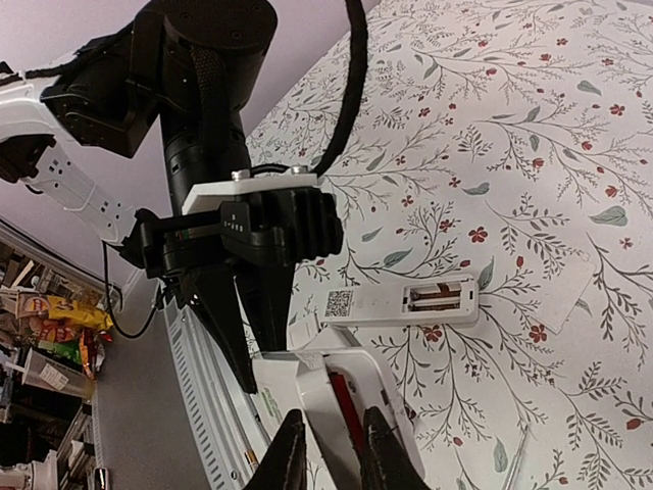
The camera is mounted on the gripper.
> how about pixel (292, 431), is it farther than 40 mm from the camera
yes
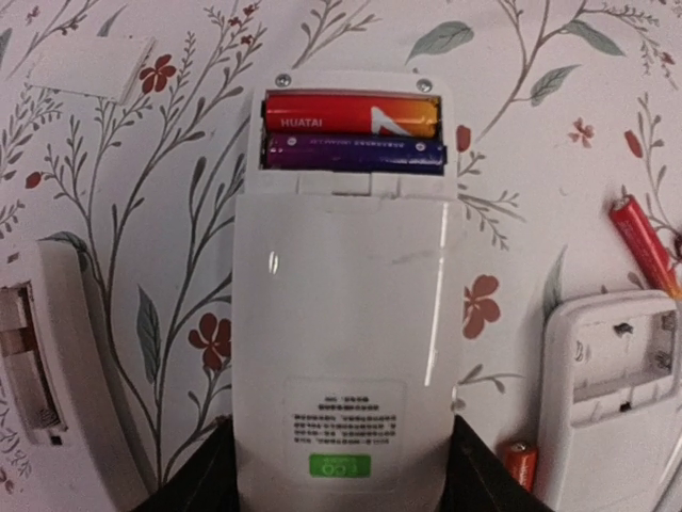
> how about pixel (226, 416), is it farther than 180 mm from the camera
no
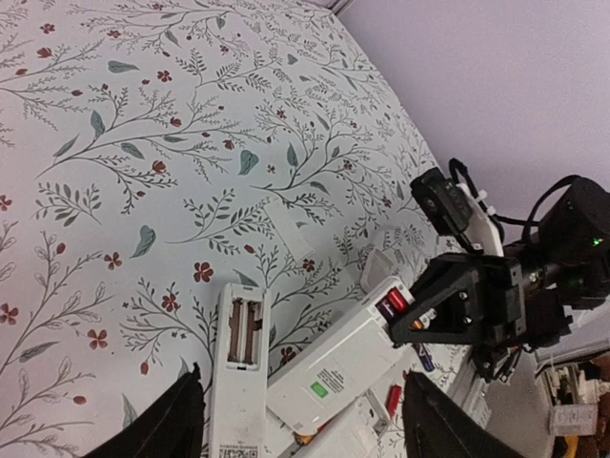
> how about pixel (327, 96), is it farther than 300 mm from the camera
yes
